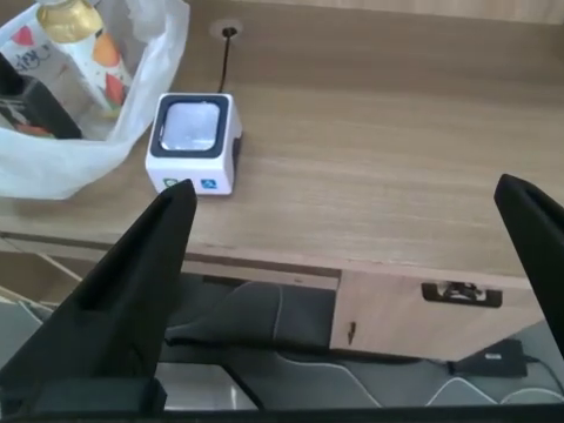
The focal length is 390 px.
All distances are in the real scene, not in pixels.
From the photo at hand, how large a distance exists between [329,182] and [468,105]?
0.831ft

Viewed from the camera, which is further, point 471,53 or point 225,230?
point 471,53

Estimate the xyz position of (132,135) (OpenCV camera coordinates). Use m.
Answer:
(-0.172, -0.088, 0.456)

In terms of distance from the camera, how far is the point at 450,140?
510 mm

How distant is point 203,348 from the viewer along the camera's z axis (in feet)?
3.579

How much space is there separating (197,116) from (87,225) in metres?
0.185

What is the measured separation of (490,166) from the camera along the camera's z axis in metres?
0.483

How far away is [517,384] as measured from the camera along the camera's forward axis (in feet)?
3.224

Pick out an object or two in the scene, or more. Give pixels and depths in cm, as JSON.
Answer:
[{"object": "scanner", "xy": [192, 141], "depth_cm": 45.5}]

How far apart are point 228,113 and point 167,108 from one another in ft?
0.247

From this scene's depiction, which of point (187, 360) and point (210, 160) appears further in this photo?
point (187, 360)

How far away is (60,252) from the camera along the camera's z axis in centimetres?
59.9

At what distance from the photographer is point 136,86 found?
1.672ft

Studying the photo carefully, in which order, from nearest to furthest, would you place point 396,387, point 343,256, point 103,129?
1. point 343,256
2. point 103,129
3. point 396,387

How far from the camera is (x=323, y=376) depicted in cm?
102.6

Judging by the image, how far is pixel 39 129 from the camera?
1.628 ft

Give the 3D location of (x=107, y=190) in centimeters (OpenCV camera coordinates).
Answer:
(-21.8, -2.6, 49.8)

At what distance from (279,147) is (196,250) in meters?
0.174
